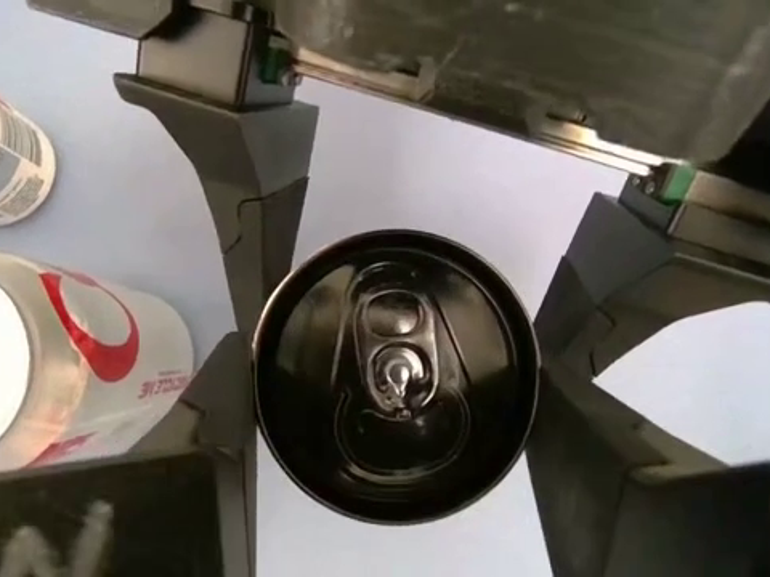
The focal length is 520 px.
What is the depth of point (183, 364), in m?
0.223
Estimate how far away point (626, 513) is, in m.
0.072
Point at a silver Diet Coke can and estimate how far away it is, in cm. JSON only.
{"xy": [21, 361], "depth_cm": 12.7}
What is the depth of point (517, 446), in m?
0.099
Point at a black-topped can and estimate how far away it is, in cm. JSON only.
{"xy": [398, 351], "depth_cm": 10.2}
